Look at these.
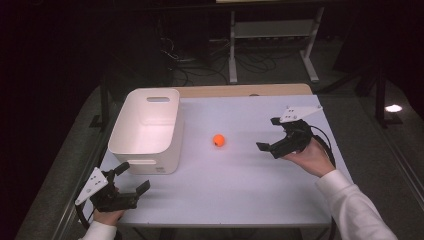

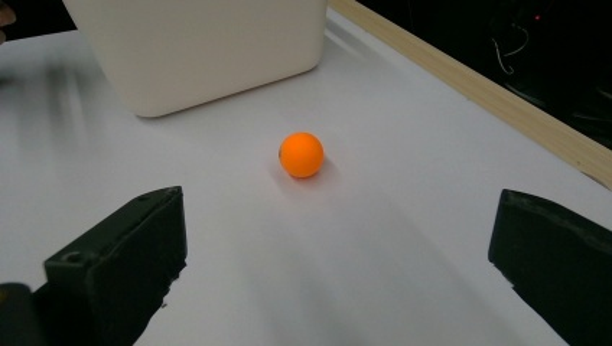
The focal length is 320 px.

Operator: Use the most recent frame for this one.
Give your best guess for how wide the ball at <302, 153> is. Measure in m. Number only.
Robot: 0.039
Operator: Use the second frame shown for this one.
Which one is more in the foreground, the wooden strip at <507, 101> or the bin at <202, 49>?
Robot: bin
